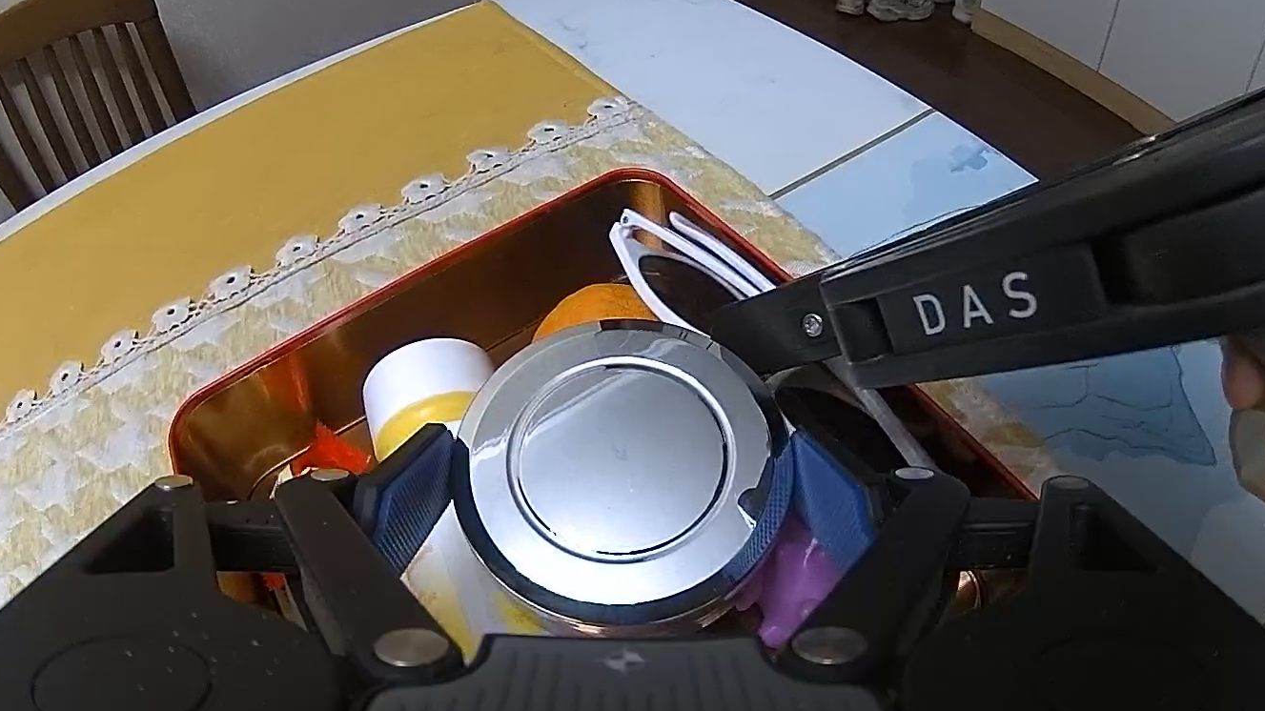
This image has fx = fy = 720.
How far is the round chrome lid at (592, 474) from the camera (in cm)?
14.5
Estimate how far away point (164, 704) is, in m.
0.044
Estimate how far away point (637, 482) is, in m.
0.136
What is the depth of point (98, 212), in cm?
35.6
